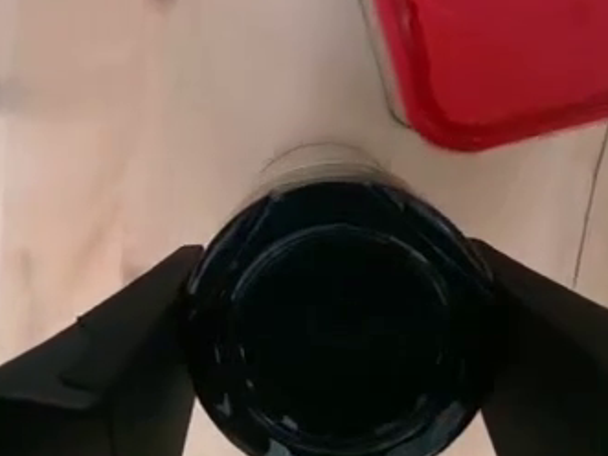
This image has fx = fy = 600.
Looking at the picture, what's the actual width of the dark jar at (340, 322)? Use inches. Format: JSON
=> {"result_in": 1.7}
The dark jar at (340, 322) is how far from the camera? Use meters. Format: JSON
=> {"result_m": 0.083}
